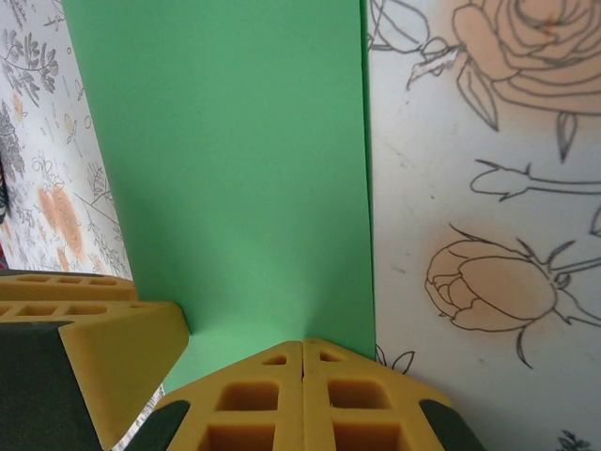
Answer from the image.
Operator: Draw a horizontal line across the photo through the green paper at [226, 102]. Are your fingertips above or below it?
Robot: below
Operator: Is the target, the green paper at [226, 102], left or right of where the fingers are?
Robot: left
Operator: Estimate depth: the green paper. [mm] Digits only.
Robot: 84
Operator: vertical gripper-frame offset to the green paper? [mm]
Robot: up by 60
